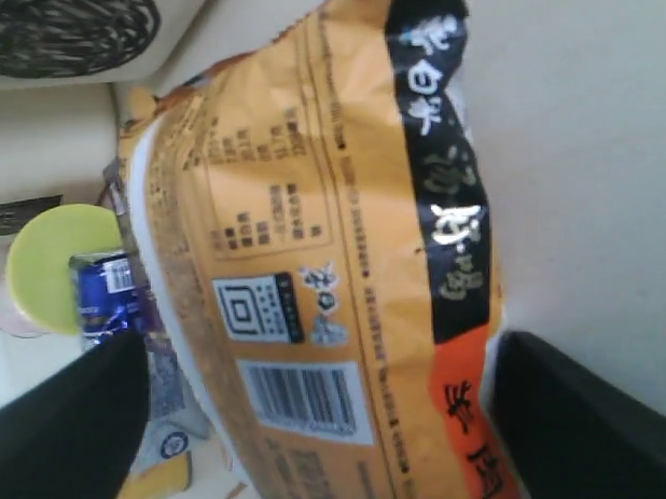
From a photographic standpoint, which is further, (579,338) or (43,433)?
(579,338)

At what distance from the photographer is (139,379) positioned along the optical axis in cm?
11.0

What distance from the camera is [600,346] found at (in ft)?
0.315

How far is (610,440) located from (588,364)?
0.020m

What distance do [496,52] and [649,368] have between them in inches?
2.40

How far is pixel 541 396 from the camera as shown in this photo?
102mm

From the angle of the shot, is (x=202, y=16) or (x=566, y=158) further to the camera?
(x=202, y=16)

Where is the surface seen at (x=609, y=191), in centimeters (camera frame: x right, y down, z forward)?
(4.6, -1.0, 8.8)

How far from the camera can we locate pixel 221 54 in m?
0.168

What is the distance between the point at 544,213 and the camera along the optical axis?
0.098m

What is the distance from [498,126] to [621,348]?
4.5 centimetres

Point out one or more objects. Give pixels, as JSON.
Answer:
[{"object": "orange bag", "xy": [315, 206]}]

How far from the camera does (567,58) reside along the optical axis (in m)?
0.088

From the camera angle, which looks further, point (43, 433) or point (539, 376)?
point (539, 376)

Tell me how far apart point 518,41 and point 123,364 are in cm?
9.4

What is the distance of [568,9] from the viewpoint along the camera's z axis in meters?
0.086

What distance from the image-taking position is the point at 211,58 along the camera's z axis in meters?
0.173

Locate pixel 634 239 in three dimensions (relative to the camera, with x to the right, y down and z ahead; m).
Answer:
(0.049, -0.002, 0.087)
